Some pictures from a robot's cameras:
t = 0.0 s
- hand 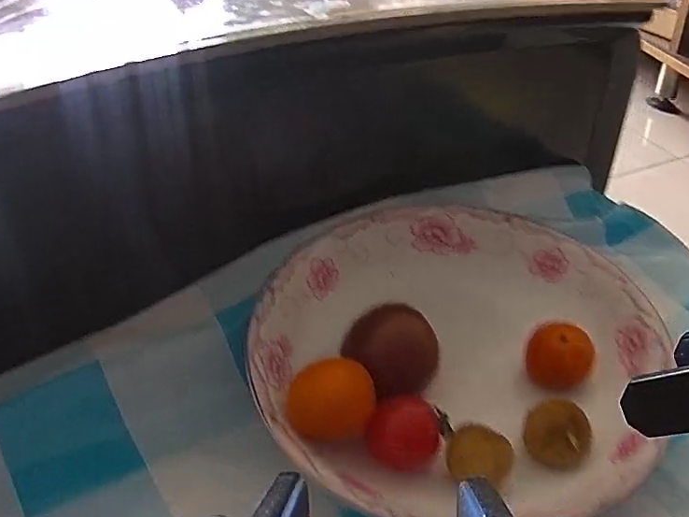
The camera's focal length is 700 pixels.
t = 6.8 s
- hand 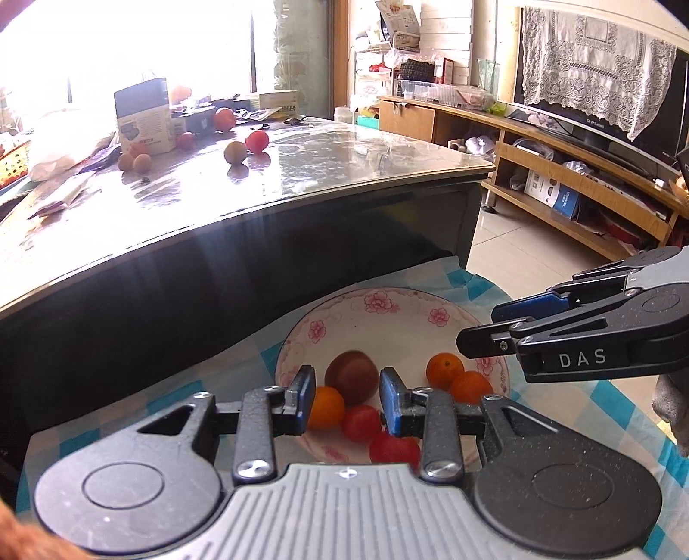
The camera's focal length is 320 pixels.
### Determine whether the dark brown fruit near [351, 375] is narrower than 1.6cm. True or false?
False

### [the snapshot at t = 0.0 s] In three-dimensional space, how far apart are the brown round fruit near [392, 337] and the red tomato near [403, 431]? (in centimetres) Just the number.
3.7

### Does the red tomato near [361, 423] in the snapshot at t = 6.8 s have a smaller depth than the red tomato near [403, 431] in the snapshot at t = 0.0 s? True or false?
True

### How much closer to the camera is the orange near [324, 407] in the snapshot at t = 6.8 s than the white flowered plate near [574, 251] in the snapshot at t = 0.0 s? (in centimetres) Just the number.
12.9

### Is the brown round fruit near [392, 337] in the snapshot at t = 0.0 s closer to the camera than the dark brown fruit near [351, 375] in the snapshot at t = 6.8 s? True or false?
False

